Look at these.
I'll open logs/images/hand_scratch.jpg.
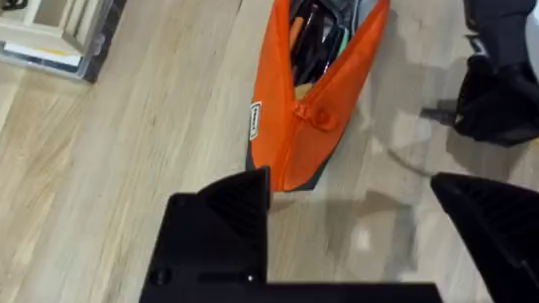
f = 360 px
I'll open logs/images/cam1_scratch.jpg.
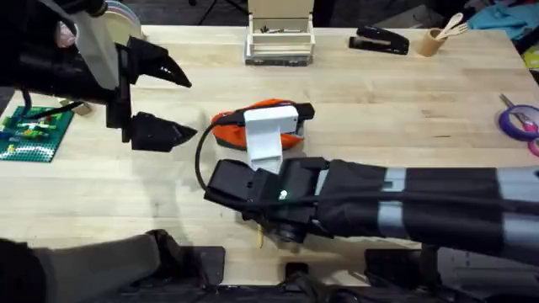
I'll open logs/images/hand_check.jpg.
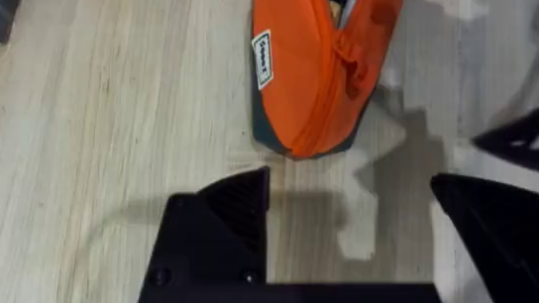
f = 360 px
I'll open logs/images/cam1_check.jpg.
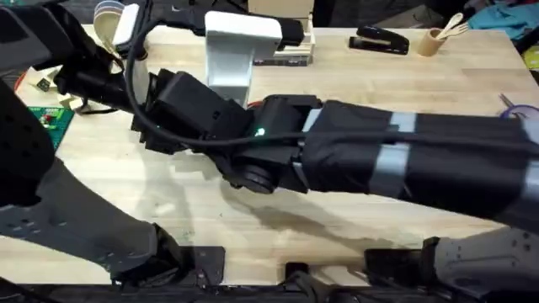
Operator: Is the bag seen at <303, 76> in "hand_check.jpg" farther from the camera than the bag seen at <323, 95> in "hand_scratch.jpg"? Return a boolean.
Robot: false
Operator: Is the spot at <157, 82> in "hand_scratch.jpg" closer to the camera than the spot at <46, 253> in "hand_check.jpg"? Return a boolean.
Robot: false
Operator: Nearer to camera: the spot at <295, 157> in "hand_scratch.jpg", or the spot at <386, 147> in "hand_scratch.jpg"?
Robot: the spot at <295, 157> in "hand_scratch.jpg"
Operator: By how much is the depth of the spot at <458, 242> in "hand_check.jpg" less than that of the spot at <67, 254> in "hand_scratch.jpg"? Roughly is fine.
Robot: 112 millimeters
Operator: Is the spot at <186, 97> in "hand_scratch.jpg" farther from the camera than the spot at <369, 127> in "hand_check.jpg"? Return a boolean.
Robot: true
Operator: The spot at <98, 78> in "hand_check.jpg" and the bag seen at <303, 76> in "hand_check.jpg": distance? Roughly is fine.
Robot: 173 millimeters
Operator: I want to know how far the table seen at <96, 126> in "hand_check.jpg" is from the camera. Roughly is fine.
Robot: 283 millimeters
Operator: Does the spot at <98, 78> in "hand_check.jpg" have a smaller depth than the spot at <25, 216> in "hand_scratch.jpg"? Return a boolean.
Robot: true
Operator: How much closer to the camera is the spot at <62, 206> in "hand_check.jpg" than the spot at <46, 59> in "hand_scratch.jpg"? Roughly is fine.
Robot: 131 millimeters
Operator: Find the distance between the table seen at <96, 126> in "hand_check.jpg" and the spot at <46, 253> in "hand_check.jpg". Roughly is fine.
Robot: 101 millimeters
